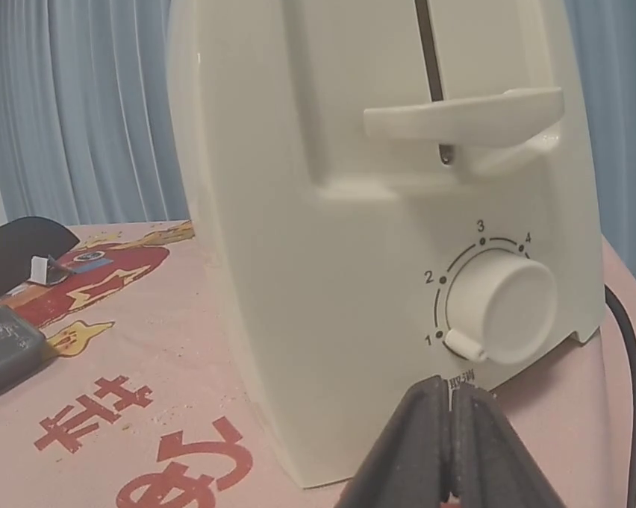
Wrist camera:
How far is pixel (333, 318) from where the picture was taken? A rough figure will do.
4 inches
Is the distance from the camera to pixel (190, 74) smaller than the distance from the camera to pixel (314, 500)?
yep
So how far away from us is pixel (125, 73) in this picture? A rough figure will do.
55 inches
What's the 3D distance pixel (163, 13) to pixel (330, 333)? A rough figure will do.
57 inches
